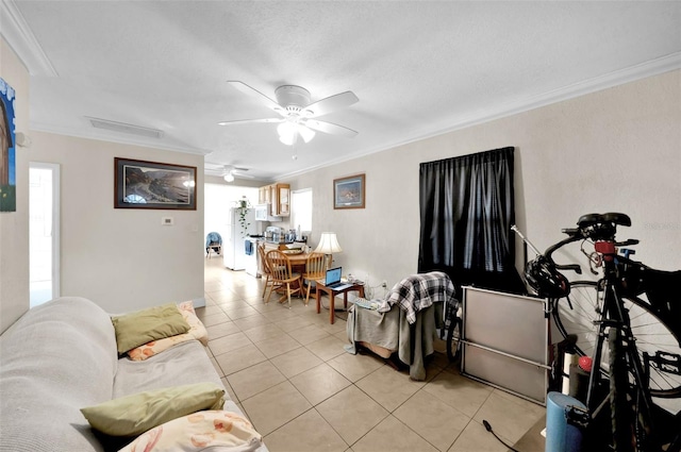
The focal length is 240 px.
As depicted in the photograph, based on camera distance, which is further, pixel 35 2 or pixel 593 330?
pixel 593 330

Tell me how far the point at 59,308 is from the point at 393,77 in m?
2.69

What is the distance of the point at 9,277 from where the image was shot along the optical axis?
1.39 meters

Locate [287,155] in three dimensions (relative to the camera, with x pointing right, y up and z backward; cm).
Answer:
(-93, 124, -430)

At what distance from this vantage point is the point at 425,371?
2.20 m

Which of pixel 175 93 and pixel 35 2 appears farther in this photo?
pixel 175 93

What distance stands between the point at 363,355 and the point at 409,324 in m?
0.71

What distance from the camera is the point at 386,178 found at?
355 centimetres

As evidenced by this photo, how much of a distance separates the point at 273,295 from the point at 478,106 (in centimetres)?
421

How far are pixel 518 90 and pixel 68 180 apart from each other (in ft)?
16.4

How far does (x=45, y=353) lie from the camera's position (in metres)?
1.04

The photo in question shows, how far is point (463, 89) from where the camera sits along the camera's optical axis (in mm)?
2111

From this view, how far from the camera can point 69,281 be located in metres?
3.02

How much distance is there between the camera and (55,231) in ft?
9.66

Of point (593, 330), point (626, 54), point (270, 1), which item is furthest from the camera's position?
point (593, 330)

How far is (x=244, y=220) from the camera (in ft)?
22.4

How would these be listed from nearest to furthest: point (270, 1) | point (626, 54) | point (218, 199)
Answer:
point (270, 1) → point (626, 54) → point (218, 199)

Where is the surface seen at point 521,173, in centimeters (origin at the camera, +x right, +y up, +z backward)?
(172, 49, -231)

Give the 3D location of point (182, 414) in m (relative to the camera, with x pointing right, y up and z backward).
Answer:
(-0.61, -0.73, -0.94)

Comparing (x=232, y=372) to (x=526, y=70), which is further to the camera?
(x=232, y=372)

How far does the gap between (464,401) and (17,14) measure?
3755mm

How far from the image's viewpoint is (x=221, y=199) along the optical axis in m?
8.77

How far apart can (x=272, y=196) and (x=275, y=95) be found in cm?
385
